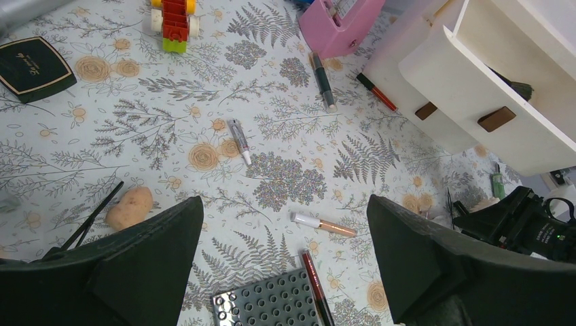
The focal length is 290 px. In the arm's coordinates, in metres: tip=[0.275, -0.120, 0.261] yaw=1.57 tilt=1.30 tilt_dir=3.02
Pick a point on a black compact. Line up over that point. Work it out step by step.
Black compact: pixel (37, 75)
Going straight down, the gripper lands at: (207, 253)
Gap right in the image ≈ -0.217 m
Gap up in the image ≈ 0.186 m
Image right, in the arm's axes = (cos(yaw), sin(yaw)) = (cos(1.57), sin(1.57)) = (0.001, 1.000)
Image up, in the arm's axes = (-sin(yaw), cos(yaw)) = (-1.000, 0.001)
Move = gap right * image right + gap up * image up = -0.217 * (0.001, 1.000) + 0.186 * (-1.000, 0.001) = (-0.186, -0.217) m
Goal = tip + move = (0.275, -0.120) + (-0.186, -0.217) = (0.089, -0.337) m
Length of the move = sqrt((-0.186)^2 + (-0.217)^2) = 0.286 m
Lined up already (within 0.02 m)? 0.286 >= 0.02, so no
